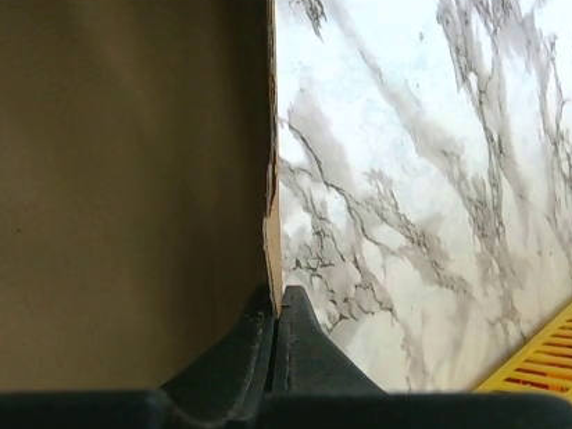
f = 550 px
depth at point (285, 246): 24.4 centimetres
camera-to-point (120, 250) distance: 17.6 centimetres
distance from camera to point (29, 118): 16.2 centimetres
range the paper box located at (93, 140) to point (120, 250): 3.5 centimetres
distance from camera to the paper box located at (93, 140): 17.0 centimetres
